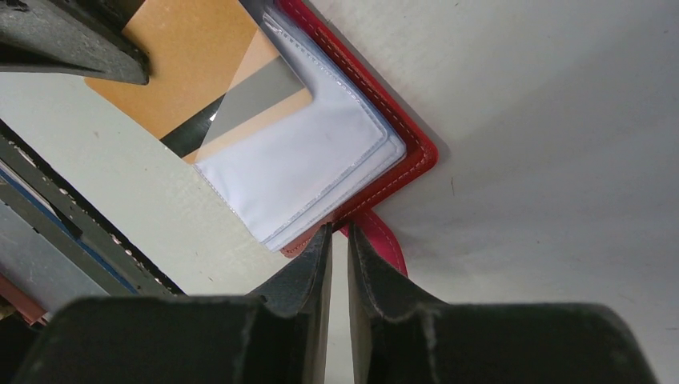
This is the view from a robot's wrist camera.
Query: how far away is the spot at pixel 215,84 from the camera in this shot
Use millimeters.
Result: The depth of the spot at pixel 215,84 is 122 millimeters.
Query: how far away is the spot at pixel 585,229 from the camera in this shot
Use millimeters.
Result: The depth of the spot at pixel 585,229 is 110 millimeters.
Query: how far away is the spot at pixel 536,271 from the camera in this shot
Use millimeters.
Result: The depth of the spot at pixel 536,271 is 127 millimeters.
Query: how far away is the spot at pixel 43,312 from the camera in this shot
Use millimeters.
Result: The depth of the spot at pixel 43,312 is 568 millimeters.
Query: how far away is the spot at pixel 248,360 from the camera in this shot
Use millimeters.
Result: The depth of the spot at pixel 248,360 is 31 millimeters.
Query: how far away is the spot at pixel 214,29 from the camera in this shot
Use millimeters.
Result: The depth of the spot at pixel 214,29 is 109 millimeters.
